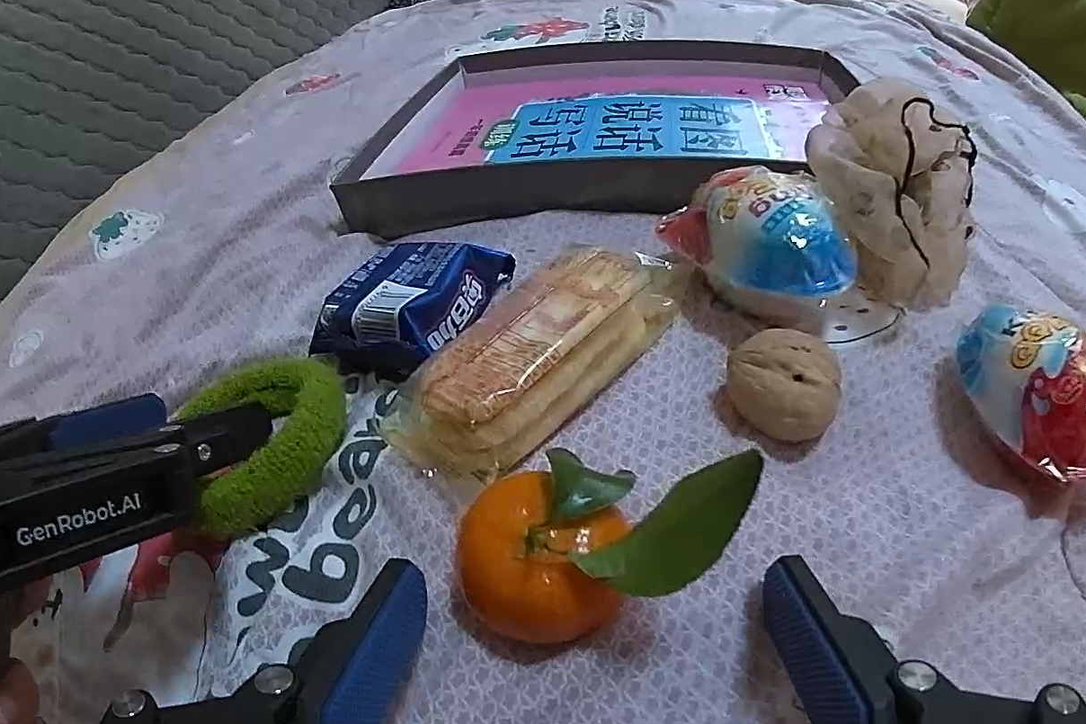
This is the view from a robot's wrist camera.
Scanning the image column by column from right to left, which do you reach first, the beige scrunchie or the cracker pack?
The beige scrunchie.

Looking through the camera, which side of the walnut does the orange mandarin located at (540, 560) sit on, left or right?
Left.

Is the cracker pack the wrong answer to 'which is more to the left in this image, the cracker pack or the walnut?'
No.

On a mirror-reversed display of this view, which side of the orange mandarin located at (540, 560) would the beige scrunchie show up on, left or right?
Left.

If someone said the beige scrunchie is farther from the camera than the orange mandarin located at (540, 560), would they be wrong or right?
Right.

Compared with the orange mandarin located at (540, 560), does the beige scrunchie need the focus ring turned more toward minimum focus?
No.

